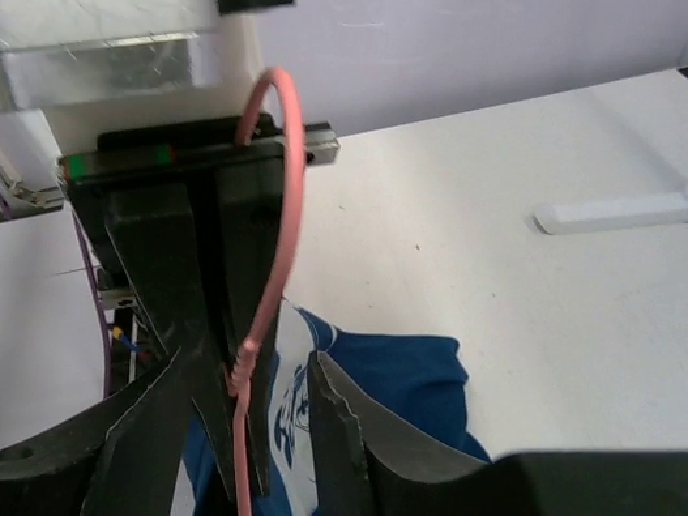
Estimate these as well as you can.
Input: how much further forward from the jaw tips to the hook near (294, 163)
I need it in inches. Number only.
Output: 1.4
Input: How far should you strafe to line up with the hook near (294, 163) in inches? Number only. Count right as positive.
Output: 0.5
